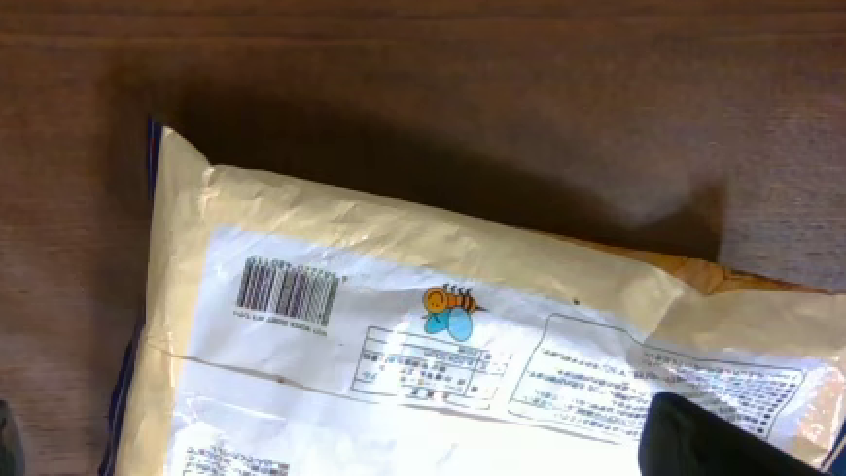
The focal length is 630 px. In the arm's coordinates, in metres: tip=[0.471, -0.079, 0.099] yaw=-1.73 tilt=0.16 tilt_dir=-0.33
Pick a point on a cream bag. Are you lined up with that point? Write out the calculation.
Cream bag: at (529, 276)
Spot straight below the gripper: (326, 258)
Gap right in the image ≈ 0.055 m
Gap up in the image ≈ -0.006 m
Image right, in the arm's axes = (cos(yaw), sin(yaw)) = (cos(-1.73), sin(-1.73)) = (-0.159, -0.987)
Image up, in the arm's axes = (-sin(yaw), cos(yaw)) = (0.987, -0.159)
Move = gap right × image right + gap up × image up = 0.055 × (-0.159, -0.987) + (-0.006) × (0.987, -0.159) = (-0.015, -0.053) m
New position = tip + move = (0.471, -0.079) + (-0.015, -0.053) = (0.456, -0.132) m
Distance to move = √((-0.015)² + (-0.053)²) = 0.055 m
Lined up (within 0.02 m)? 0.055 ≥ 0.02, so no
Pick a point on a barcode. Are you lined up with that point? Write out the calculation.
Barcode: at (294, 290)
Spot straight below the gripper: (326, 258)
Gap right in the image ≈ -0.009 m
Gap up in the image ≈ -0.009 m
Image right, in the arm's axes = (cos(yaw), sin(yaw)) = (cos(-1.73), sin(-1.73)) = (-0.159, -0.987)
Image up, in the arm's axes = (-sin(yaw), cos(yaw)) = (0.987, -0.159)
Move = gap right × image right + gap up × image up = -0.009 × (-0.159, -0.987) + (-0.009) × (0.987, -0.159) = (-0.007, 0.010) m
New position = tip + move = (0.471, -0.079) + (-0.007, 0.010) = (0.464, -0.069) m
Distance to move = √((-0.007)² + 0.010²) = 0.012 m
Lined up (within 0.02 m)? 0.012 < 0.02, so yes
